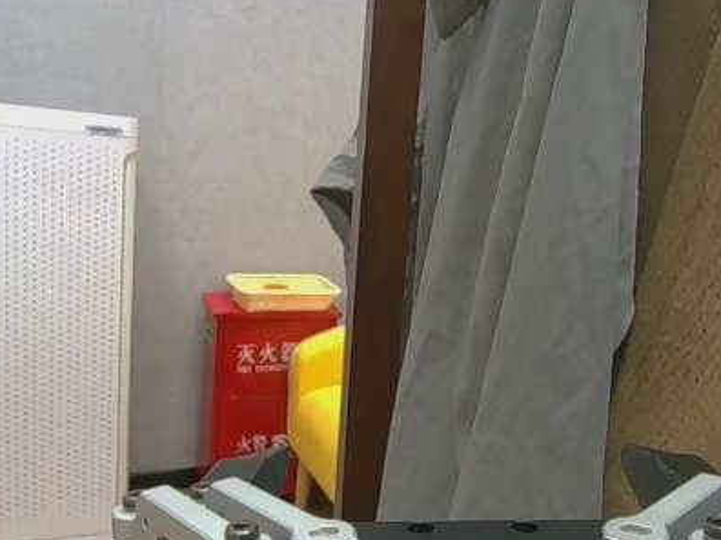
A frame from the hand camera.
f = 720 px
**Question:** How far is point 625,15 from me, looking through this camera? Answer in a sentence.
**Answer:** The camera is separated from point 625,15 by 29.8 centimeters.

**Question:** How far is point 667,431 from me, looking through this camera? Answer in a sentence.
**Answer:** The camera is separated from point 667,431 by 30.9 centimeters.

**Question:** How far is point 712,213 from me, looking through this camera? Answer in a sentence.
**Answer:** The camera is separated from point 712,213 by 30.7 centimeters.

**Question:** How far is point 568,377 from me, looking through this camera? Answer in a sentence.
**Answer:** The camera is separated from point 568,377 by 29.9 centimeters.

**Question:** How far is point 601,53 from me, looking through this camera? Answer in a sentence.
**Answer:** The camera is separated from point 601,53 by 30.0 centimeters.

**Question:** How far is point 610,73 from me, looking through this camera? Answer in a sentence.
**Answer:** The camera is separated from point 610,73 by 30.0 centimeters.

